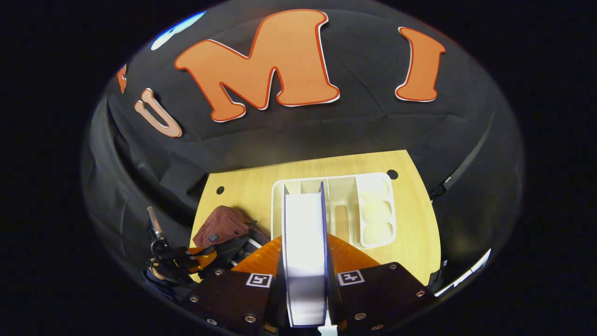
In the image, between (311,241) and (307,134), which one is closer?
(311,241)

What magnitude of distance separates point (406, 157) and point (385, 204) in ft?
1.330

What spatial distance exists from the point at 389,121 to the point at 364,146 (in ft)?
0.541

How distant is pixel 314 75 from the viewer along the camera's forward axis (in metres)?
0.250

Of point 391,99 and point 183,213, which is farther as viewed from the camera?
point 183,213

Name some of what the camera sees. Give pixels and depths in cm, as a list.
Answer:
- book (303, 252): 9.7 cm

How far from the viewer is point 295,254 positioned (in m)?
0.097

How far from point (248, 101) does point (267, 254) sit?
36.1cm

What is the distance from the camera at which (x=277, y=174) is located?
68.9 centimetres

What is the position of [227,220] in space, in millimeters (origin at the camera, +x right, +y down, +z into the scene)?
(-267, 203, 492)

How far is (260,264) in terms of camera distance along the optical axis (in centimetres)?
8.7

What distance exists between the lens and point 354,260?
8.7 centimetres

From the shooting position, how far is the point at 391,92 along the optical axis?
10.28 inches

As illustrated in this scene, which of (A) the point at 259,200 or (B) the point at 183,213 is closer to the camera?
(A) the point at 259,200

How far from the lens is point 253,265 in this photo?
84mm

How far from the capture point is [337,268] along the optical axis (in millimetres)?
79

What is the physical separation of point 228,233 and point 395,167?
75.6cm

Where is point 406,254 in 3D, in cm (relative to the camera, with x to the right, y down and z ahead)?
(38.9, 33.6, 35.8)
